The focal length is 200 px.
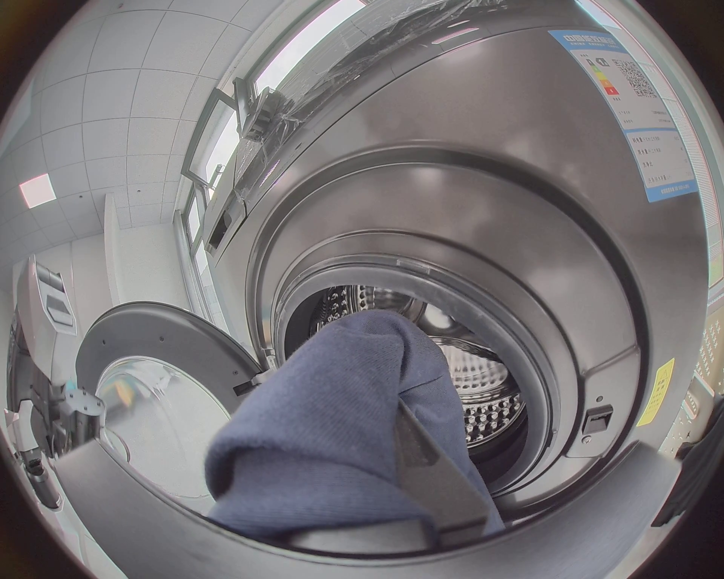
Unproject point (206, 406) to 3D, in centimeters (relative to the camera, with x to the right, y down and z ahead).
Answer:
(-23.2, 17.6, 21.4)

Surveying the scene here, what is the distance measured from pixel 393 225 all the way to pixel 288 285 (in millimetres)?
133

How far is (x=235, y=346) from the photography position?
0.870 ft

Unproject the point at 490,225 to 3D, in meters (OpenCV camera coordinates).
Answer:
(0.067, -0.033, 0.089)

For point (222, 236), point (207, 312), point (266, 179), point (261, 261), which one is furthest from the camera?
point (207, 312)

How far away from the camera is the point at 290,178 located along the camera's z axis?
150mm

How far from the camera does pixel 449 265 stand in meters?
0.11

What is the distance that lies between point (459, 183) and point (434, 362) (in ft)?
0.31

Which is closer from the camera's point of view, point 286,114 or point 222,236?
point 286,114

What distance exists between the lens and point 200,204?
2.08 meters

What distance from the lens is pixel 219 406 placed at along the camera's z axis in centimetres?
22.9

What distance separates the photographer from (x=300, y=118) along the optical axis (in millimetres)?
120

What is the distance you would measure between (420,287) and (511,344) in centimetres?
6.5

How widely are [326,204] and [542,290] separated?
0.15 meters

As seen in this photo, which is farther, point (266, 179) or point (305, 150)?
point (266, 179)

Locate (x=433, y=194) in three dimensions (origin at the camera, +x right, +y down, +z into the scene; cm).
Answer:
(4.0, -5.3, 10.0)

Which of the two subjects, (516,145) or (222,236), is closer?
(516,145)

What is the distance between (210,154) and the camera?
1677 mm

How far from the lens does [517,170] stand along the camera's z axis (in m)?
0.07

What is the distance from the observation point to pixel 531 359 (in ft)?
0.29

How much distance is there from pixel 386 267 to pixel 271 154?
0.15 metres

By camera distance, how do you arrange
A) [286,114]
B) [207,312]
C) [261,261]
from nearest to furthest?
[286,114] → [261,261] → [207,312]

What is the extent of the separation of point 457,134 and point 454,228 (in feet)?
0.17
